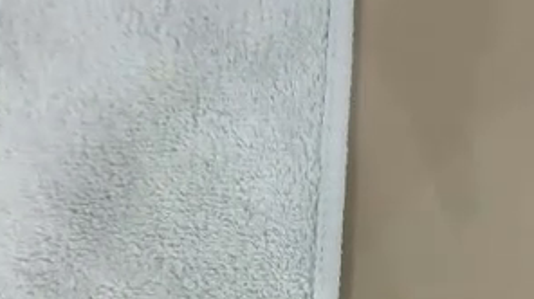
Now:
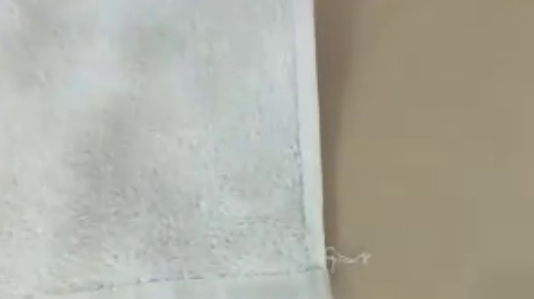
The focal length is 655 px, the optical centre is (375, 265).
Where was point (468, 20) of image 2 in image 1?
out of view
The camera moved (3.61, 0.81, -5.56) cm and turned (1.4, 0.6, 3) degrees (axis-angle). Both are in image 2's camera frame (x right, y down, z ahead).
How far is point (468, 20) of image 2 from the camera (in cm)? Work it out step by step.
Same point in image 1: out of view, so can't triangulate
Estimated depth ≈ 23.1 cm
